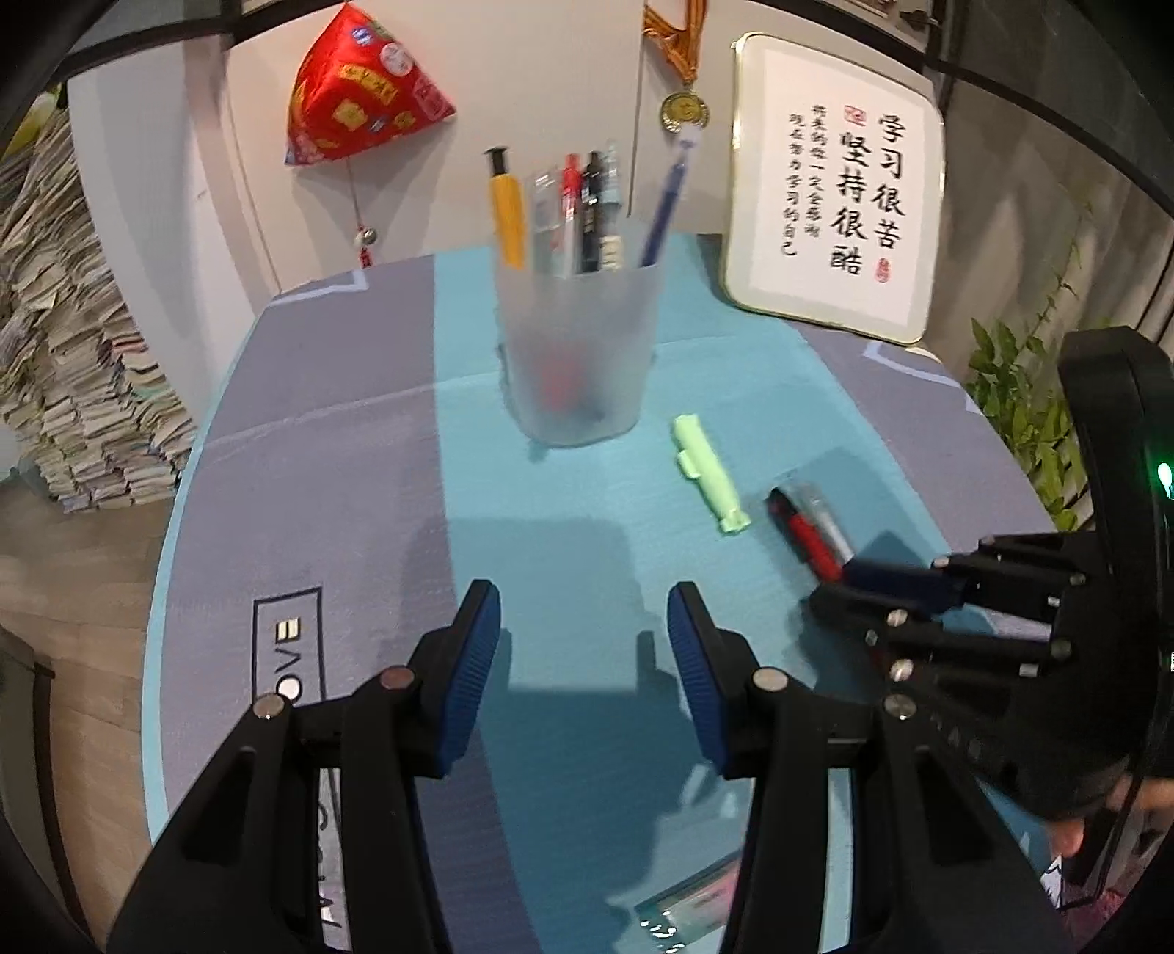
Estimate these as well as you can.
Input: Do you know how wide the frosted pen cup at pixel (577, 352) is?
A. 6.6 cm
B. 11.8 cm
C. 3.7 cm
Output: A
Input: The framed calligraphy board at pixel (833, 220) or the pale green highlighter at pixel (709, 469): which one is farther away from the camera?
A. the framed calligraphy board
B. the pale green highlighter
Output: A
